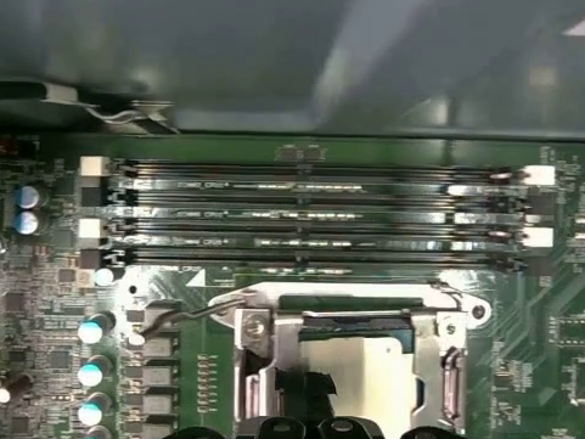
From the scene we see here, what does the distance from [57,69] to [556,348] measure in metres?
0.19

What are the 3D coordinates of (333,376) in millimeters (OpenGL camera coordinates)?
(14, -55, -170)

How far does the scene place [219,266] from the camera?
175 millimetres

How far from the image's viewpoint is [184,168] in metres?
0.17

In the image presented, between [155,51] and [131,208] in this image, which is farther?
[131,208]

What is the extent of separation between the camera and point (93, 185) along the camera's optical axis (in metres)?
0.15

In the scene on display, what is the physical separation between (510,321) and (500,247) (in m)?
0.03

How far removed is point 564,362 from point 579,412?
0.066 feet

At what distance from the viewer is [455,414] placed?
177 mm

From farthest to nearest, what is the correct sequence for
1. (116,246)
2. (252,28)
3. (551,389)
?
(551,389) → (116,246) → (252,28)

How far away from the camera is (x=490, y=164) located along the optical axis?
17.7 centimetres

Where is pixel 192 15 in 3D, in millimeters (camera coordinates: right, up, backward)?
(-16, 33, -77)

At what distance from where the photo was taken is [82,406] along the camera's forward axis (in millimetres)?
166

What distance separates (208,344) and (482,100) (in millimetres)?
122

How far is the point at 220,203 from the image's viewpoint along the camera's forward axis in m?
0.17

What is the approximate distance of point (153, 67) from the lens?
0.353 feet

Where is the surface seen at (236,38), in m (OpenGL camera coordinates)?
(-0.010, 0.033, -0.087)

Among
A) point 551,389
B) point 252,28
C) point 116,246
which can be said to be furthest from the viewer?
point 551,389

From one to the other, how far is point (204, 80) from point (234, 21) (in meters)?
0.04

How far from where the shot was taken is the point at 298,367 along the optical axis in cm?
16.9

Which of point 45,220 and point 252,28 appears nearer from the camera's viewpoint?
point 252,28

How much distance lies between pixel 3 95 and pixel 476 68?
110mm

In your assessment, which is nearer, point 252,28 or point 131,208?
point 252,28
